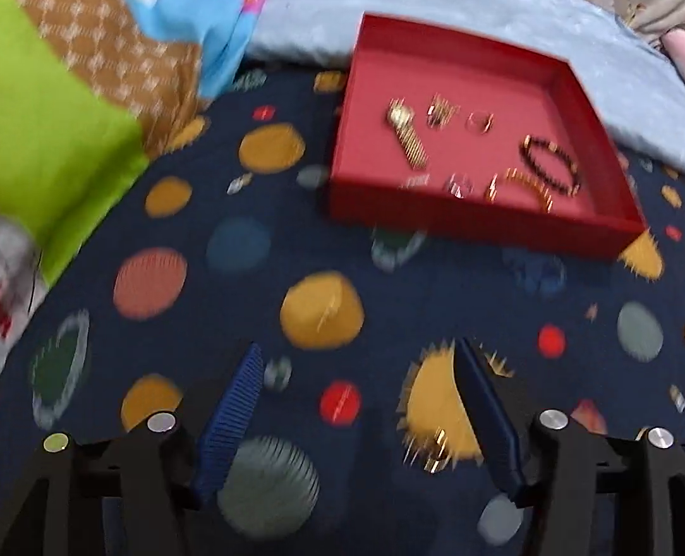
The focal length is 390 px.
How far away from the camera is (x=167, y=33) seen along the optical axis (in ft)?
1.05

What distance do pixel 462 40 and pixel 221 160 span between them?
10.92 inches

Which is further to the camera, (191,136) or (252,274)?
(191,136)

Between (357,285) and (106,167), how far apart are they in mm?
203

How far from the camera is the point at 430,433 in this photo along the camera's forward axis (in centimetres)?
18.5

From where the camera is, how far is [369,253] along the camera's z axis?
0.25 meters

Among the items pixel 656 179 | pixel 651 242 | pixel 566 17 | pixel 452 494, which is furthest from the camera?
pixel 566 17

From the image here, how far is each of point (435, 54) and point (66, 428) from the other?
0.46 m

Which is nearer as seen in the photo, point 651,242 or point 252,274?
point 252,274

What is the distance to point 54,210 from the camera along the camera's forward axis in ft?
0.66

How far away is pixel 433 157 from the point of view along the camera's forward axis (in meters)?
0.30

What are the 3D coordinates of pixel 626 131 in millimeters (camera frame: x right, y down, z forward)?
(362, -179, 371)

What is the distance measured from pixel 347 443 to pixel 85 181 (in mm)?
237

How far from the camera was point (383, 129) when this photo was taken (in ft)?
1.02

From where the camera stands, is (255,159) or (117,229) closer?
(117,229)

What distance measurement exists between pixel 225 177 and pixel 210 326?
0.13 meters

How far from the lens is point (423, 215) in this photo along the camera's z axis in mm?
243

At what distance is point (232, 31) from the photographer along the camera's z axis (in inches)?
14.12

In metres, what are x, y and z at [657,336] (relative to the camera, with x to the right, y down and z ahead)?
(0.242, 0.052, 0.226)

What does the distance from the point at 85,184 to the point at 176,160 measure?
0.09 m

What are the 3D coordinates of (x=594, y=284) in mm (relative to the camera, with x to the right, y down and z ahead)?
(190, 9, 250)

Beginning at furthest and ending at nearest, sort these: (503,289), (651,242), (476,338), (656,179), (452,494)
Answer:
(656,179) → (651,242) → (503,289) → (476,338) → (452,494)

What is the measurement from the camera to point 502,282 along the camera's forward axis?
0.24 m
